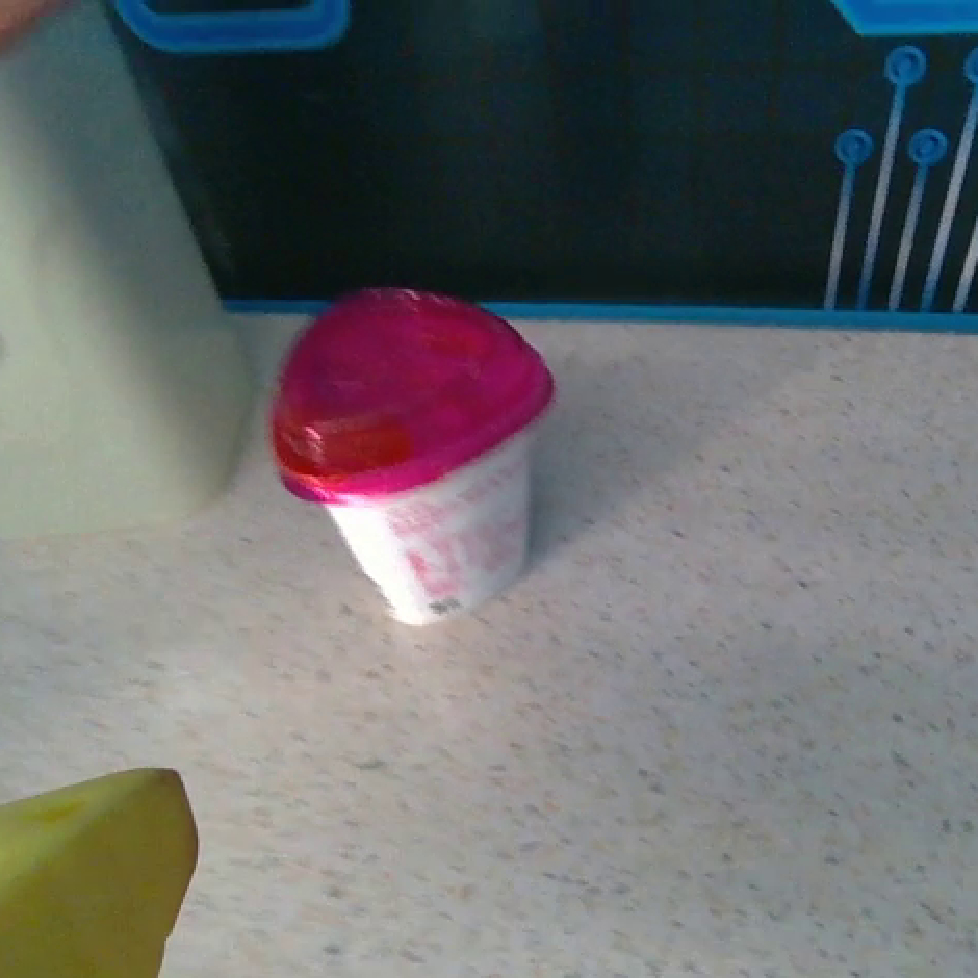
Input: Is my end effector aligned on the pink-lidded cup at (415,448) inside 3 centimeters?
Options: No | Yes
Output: No
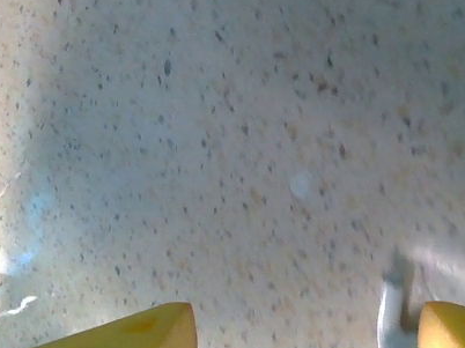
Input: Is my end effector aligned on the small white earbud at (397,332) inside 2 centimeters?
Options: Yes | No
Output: No
